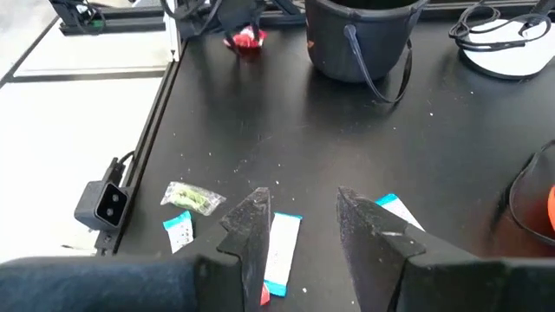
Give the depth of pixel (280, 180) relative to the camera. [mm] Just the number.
362
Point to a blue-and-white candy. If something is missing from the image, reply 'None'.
(282, 243)
